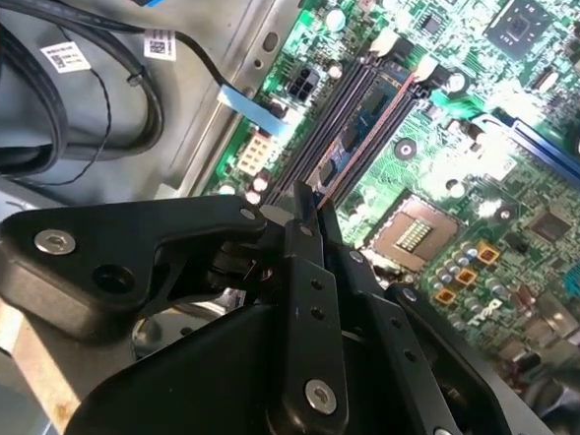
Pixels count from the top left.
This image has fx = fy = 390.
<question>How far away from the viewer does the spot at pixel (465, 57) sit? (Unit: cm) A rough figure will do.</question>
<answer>approximately 18 centimeters</answer>
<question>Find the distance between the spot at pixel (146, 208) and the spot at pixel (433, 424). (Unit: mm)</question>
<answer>approximately 73 millimeters</answer>
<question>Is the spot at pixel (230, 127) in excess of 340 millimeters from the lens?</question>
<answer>no</answer>
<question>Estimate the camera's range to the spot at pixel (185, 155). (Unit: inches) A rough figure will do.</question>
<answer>approximately 9 inches</answer>
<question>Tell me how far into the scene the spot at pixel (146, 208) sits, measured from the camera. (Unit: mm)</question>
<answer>approximately 90 millimeters</answer>
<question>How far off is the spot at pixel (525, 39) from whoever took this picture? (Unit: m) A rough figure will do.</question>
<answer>approximately 0.18 meters</answer>
